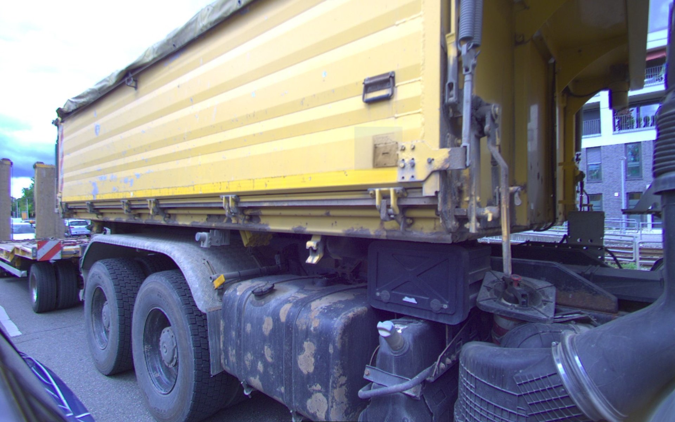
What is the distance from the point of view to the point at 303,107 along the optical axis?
1509 mm

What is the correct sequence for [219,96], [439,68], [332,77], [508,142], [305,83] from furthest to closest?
[219,96]
[305,83]
[332,77]
[508,142]
[439,68]

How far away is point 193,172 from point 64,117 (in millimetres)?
3277

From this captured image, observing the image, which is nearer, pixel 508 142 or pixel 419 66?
pixel 419 66

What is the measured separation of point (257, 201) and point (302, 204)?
0.21 meters

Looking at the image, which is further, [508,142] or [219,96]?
[219,96]

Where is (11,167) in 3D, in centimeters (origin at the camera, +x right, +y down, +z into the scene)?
(-1097, -141, 1198)

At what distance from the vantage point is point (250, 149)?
6.33ft

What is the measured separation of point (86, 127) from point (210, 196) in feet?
6.35

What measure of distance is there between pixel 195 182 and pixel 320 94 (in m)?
0.98

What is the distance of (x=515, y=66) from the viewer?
124 cm

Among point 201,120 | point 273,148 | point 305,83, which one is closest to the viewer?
point 305,83

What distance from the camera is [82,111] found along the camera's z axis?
3.46m

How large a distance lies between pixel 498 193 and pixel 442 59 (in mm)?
458

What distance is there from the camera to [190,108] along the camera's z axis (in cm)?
179

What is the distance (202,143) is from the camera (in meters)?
1.67

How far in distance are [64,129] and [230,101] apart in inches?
140

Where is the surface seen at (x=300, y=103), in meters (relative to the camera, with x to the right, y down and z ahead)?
(-0.14, -0.44, 1.51)

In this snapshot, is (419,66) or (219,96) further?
(219,96)

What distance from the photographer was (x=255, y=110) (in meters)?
1.62

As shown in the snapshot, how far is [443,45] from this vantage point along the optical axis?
1069mm

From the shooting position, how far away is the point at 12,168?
1194 centimetres

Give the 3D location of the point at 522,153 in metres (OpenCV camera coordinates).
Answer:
(0.64, -0.19, 1.19)
